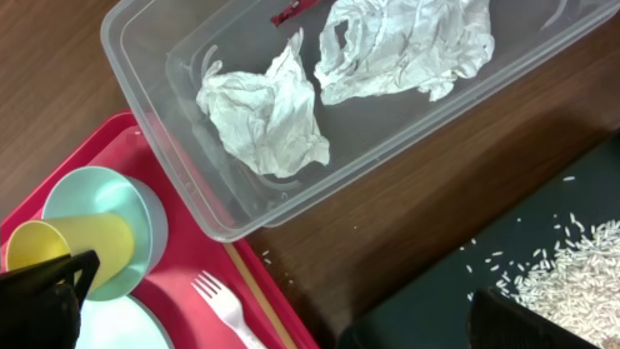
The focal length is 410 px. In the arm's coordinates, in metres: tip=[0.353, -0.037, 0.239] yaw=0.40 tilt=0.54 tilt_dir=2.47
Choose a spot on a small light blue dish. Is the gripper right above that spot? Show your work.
Small light blue dish: at (94, 190)
Going straight down, the gripper lands at: (357, 210)
Error right in the image ≈ -0.241 m
Error up in the image ≈ 0.012 m
Image right, in the arm's axes = (cos(yaw), sin(yaw)) = (cos(0.40), sin(0.40)) = (0.921, 0.389)
Image up, in the arm's axes = (-sin(yaw), cos(yaw)) = (-0.389, 0.921)
Move = error right × image right + error up × image up = -0.241 × (0.921, 0.389) + 0.012 × (-0.389, 0.921) = (-0.227, -0.083) m
Goal = tip + move = (0.353, -0.037) + (-0.227, -0.083) = (0.126, -0.120) m
Length of the move = √((-0.227)² + (-0.083)²) = 0.242 m
Lined up (within 0.02 m)? 0.242 ≥ 0.02, so no
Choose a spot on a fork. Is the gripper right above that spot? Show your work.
Fork: at (216, 294)
Going straight down, the gripper lands at: (357, 210)
Error right in the image ≈ -0.122 m
Error up in the image ≈ -0.079 m
Image right, in the arm's axes = (cos(yaw), sin(yaw)) = (cos(0.40), sin(0.40)) = (0.921, 0.389)
Image up, in the arm's axes = (-sin(yaw), cos(yaw)) = (-0.389, 0.921)
Move = error right × image right + error up × image up = -0.122 × (0.921, 0.389) + (-0.079) × (-0.389, 0.921) = (-0.082, -0.120) m
Goal = tip + move = (0.353, -0.037) + (-0.082, -0.120) = (0.271, -0.157) m
Length of the move = √((-0.082)² + (-0.120)²) = 0.145 m
Lined up (within 0.02 m)? 0.145 ≥ 0.02, so no
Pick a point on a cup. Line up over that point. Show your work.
Cup: at (44, 239)
Going straight down, the gripper lands at: (357, 210)
Error right in the image ≈ -0.240 m
Error up in the image ≈ -0.025 m
Image right, in the arm's axes = (cos(yaw), sin(yaw)) = (cos(0.40), sin(0.40)) = (0.921, 0.389)
Image up, in the arm's axes = (-sin(yaw), cos(yaw)) = (-0.389, 0.921)
Move = error right × image right + error up × image up = -0.240 × (0.921, 0.389) + (-0.025) × (-0.389, 0.921) = (-0.211, -0.116) m
Goal = tip + move = (0.353, -0.037) + (-0.211, -0.116) = (0.142, -0.153) m
Length of the move = √((-0.211)² + (-0.116)²) = 0.241 m
Lined up to begin with (within 0.02 m)? 0.241 ≥ 0.02, so no
